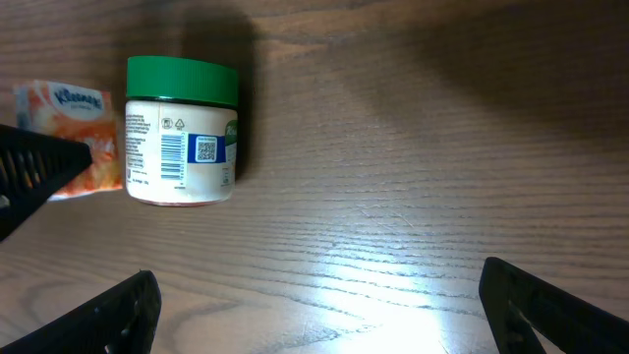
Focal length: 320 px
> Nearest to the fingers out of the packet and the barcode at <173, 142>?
barcode
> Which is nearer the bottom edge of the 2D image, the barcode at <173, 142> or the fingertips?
the fingertips
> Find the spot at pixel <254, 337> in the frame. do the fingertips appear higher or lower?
higher
